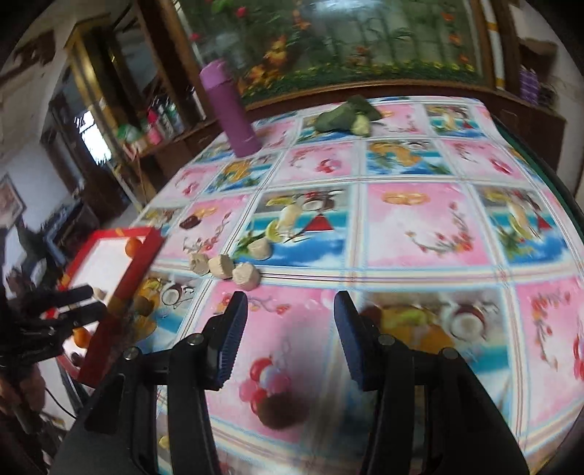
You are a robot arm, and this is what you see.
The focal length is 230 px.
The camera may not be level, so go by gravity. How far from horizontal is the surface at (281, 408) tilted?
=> 0 deg
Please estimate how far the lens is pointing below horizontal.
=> 42 deg
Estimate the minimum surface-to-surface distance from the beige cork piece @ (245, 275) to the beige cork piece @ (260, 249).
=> 2 centimetres
